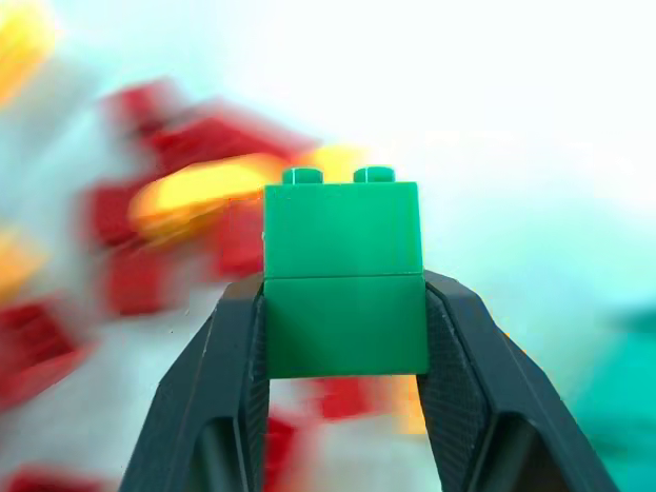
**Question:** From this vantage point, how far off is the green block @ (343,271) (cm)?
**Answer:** 8.4

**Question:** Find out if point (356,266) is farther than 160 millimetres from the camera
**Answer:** no

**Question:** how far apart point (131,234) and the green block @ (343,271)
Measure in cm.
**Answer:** 11.8

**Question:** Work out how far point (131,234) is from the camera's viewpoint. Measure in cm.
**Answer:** 16.7

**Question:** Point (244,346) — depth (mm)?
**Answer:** 66

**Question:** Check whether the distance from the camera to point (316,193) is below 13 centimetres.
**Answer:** yes

